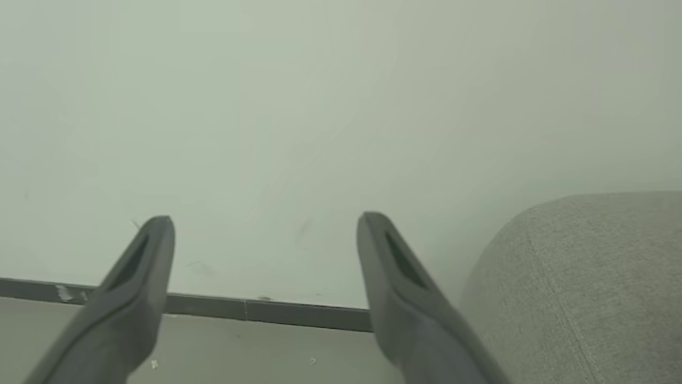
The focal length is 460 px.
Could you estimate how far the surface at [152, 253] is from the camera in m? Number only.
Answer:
0.089
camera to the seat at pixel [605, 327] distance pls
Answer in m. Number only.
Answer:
0.313
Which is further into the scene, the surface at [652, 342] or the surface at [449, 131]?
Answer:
surface at [449, 131]
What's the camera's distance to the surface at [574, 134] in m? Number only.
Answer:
0.549
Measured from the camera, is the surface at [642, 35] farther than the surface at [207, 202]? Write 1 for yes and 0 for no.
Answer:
0
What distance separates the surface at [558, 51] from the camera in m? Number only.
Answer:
0.508
